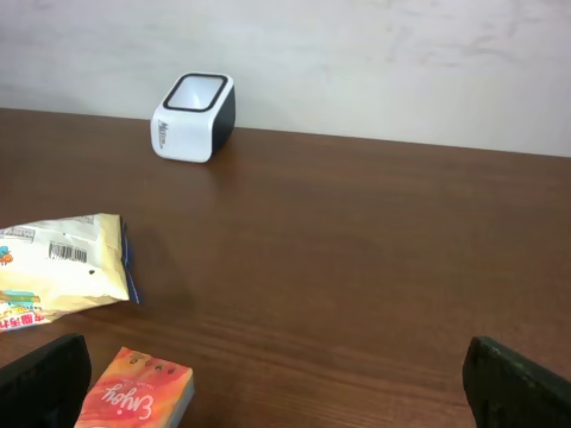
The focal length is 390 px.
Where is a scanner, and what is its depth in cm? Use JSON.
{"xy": [193, 118], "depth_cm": 50.5}
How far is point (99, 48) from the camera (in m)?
0.63
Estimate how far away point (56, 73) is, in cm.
67.0
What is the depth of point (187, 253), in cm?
37.0
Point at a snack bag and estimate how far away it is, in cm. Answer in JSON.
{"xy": [17, 285], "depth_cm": 26.2}
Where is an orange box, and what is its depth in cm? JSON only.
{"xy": [137, 390], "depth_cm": 21.3}
